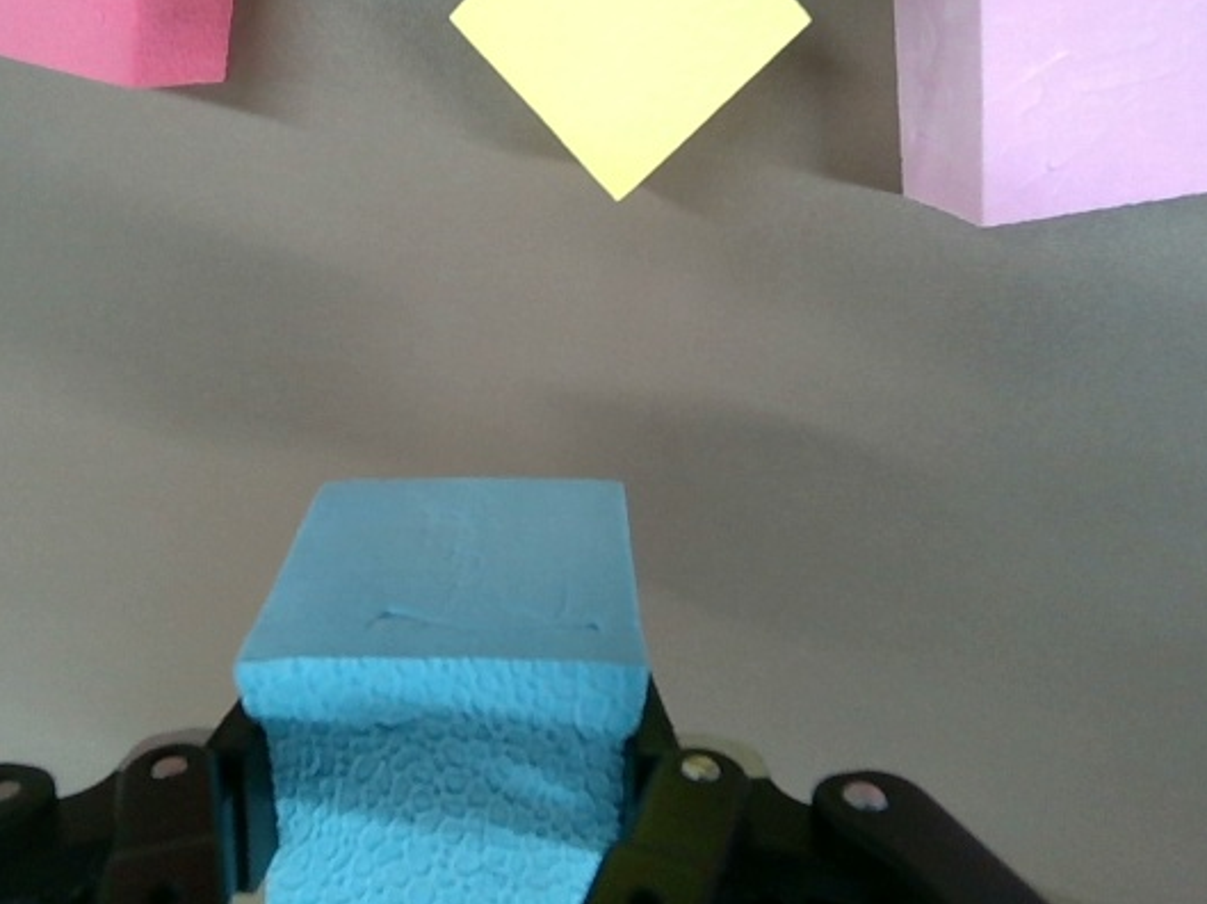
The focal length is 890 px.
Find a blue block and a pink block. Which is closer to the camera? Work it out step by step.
Blue block: at (443, 660), depth ≈ 12.2 cm
Pink block: at (1066, 76), depth ≈ 20.6 cm
Compare the depths: 12.2 < 20.6
Closer to the camera: blue block
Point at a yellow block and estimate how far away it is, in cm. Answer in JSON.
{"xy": [630, 14], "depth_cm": 20.5}
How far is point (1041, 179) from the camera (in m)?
0.214
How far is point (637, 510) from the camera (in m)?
0.318
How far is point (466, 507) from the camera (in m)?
0.163
